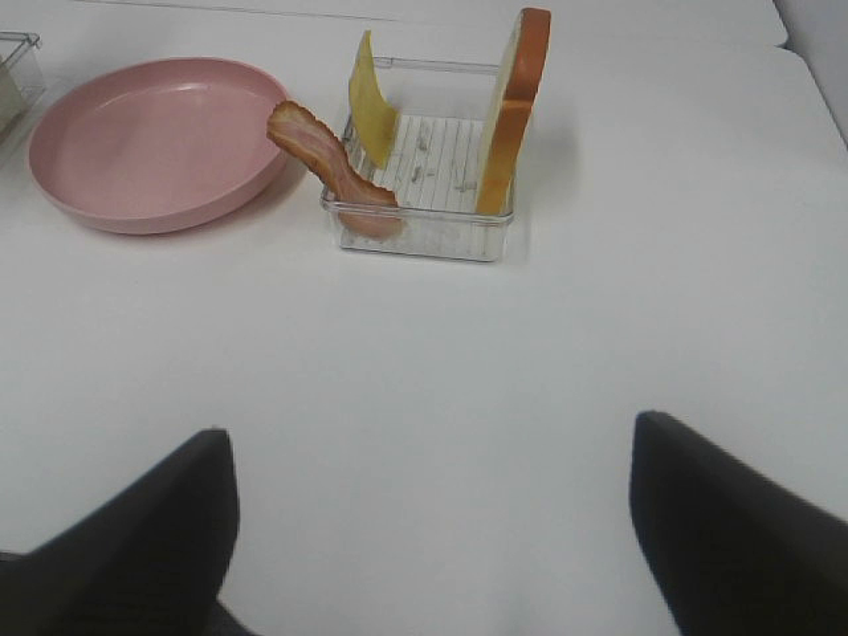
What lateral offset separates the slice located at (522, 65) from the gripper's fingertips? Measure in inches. right: 2.8 inches
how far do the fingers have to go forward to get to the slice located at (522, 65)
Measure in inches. 13.7 inches
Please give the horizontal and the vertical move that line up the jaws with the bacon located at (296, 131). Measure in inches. left: 3.1 inches and up: 0.6 inches
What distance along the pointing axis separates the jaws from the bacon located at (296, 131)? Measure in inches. 14.0 inches
